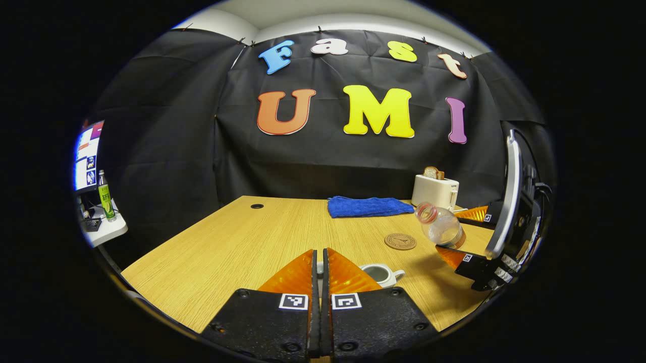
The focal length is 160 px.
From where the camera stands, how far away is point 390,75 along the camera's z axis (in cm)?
61.5

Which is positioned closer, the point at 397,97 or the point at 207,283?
the point at 207,283

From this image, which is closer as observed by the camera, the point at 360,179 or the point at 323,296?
the point at 323,296

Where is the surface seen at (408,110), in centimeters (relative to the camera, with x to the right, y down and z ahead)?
(42.7, -41.7, 63.2)

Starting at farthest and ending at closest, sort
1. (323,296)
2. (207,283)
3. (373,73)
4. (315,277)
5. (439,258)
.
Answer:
1. (373,73)
2. (439,258)
3. (207,283)
4. (315,277)
5. (323,296)

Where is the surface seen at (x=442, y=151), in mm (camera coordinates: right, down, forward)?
(620, -195, 635)

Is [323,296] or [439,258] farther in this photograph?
[439,258]

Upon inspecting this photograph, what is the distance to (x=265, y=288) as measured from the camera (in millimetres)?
75

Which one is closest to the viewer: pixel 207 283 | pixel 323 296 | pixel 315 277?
pixel 323 296

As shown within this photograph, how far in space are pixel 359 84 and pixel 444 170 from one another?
26.07 inches

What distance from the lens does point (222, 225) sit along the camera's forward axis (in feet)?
1.325

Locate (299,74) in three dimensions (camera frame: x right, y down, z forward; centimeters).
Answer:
(-11.9, -68.6, 68.2)

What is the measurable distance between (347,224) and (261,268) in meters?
0.307

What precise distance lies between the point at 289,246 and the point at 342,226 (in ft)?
0.622

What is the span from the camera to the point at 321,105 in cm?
68.9

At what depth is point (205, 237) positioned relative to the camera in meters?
0.314

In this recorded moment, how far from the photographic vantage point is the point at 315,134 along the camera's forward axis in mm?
705

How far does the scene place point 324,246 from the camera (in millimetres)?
355

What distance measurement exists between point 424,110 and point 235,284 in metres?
1.006

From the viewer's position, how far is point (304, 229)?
43.9 centimetres

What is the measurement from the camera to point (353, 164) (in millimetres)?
697

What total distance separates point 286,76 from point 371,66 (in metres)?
0.474

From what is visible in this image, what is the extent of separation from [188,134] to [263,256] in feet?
2.342
